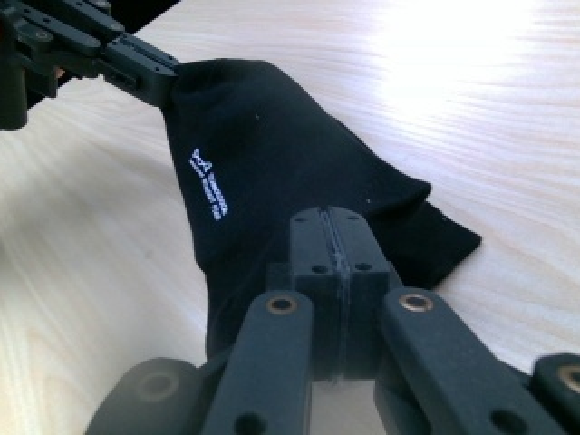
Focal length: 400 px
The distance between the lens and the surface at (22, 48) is twenty centimetres.
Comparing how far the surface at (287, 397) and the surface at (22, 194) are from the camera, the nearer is the surface at (287, 397).
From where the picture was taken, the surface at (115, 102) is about forty-two centimetres away.
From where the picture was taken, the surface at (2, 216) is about thirty-four centimetres away.
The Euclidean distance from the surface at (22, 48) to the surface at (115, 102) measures twenty-two centimetres.
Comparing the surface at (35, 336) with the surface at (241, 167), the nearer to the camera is the surface at (241, 167).
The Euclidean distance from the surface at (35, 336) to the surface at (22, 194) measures eighteen centimetres.
